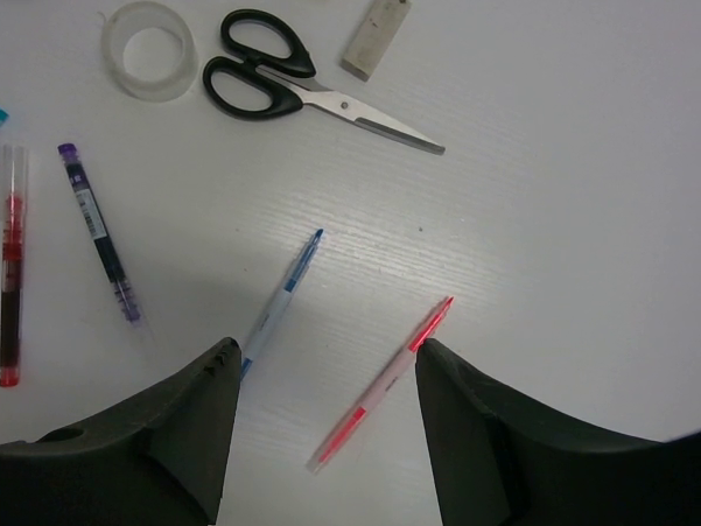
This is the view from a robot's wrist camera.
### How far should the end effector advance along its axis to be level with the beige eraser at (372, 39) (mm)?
Close to 214 millimeters.

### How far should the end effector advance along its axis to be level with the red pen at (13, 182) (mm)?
Close to 137 millimeters.

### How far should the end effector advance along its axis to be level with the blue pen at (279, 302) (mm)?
Close to 98 millimeters.

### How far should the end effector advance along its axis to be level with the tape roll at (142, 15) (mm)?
Close to 208 millimeters.

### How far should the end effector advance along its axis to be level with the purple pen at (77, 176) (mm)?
Close to 140 millimeters.

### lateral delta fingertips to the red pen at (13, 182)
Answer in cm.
For the red pen at (13, 182): 18.3 centimeters left.

